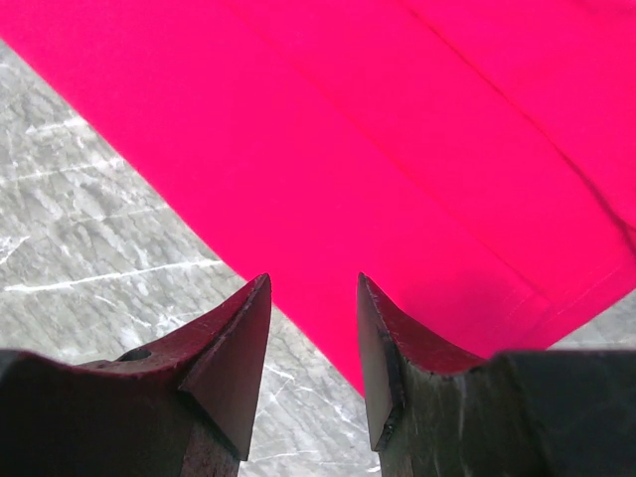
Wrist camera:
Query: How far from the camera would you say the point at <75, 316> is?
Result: Depth: 11.1 inches.
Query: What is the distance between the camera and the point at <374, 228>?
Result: That's 8.9 inches.
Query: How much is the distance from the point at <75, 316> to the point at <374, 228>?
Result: Somewhere around 8.9 inches.
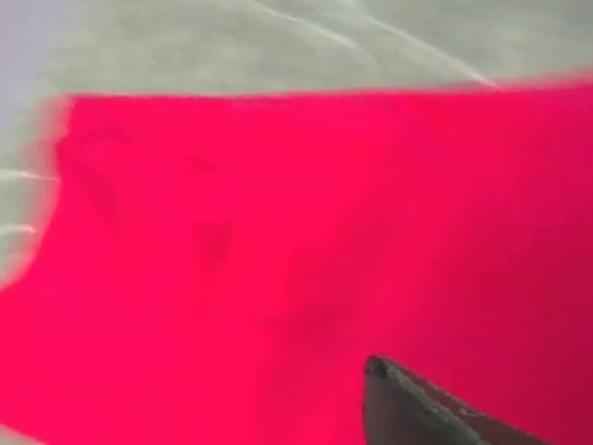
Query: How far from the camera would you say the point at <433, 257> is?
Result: Depth: 14.5 inches.
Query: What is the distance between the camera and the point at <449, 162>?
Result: That's 15.4 inches.
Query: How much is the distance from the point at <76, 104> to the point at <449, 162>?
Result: Somewhere around 12.8 inches.
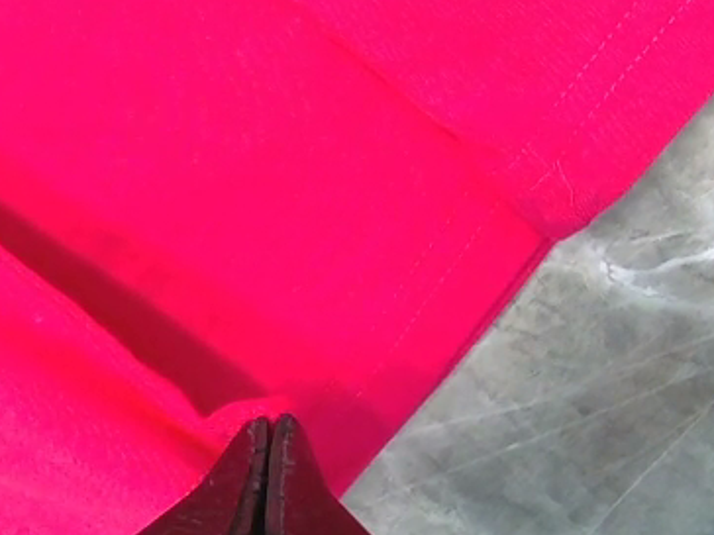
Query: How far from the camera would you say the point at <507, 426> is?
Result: Depth: 7.4 inches.
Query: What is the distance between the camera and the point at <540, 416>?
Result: That's 7.4 inches.
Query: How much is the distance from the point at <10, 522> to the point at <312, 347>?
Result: Somewhere around 3.7 inches.
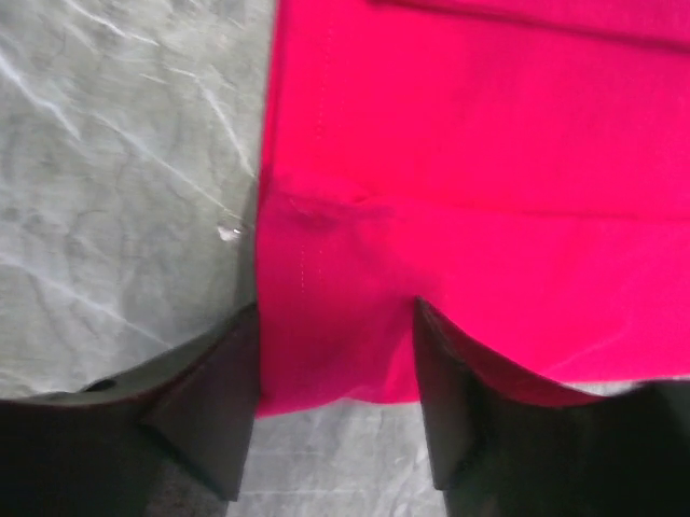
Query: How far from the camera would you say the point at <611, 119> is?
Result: Depth: 6.1 inches.
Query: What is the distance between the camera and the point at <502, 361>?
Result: That's 3.6 inches.
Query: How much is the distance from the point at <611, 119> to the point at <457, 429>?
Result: Somewhere around 5.3 inches.
